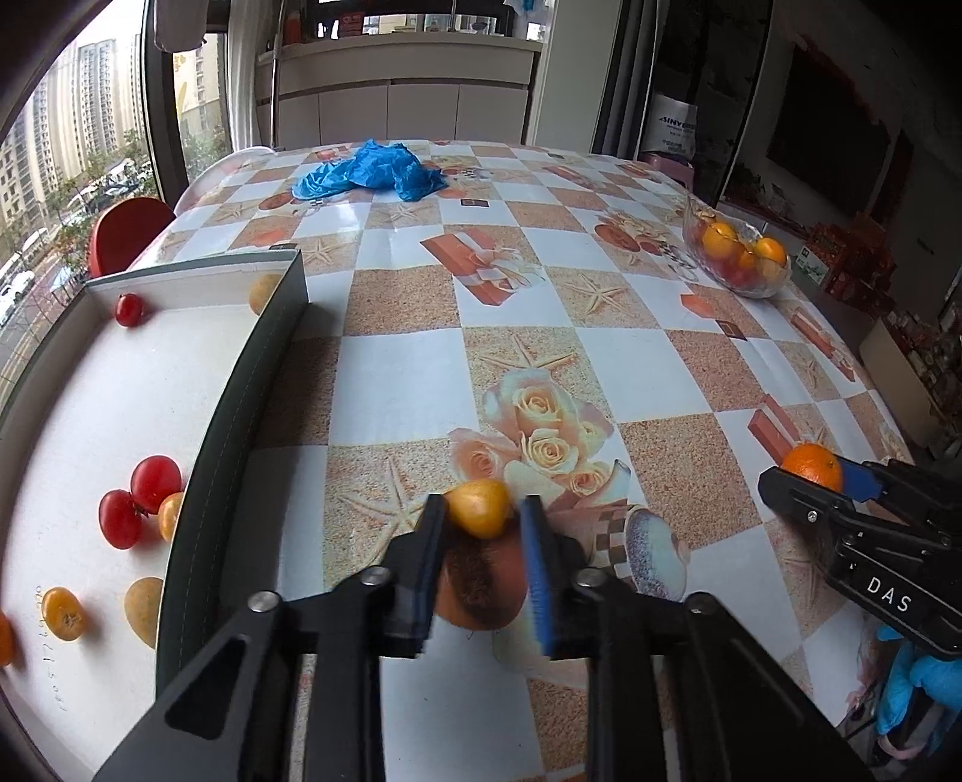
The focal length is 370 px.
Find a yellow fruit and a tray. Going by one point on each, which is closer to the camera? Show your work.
Yellow fruit: pixel (479, 506), depth ≈ 11.6 cm
Tray: pixel (264, 338), depth ≈ 14.0 cm
Compare the depths: 11.6 < 14.0
Closer to the camera: yellow fruit
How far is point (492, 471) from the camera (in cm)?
14.2
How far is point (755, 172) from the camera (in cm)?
165.4
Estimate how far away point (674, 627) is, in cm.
6.2
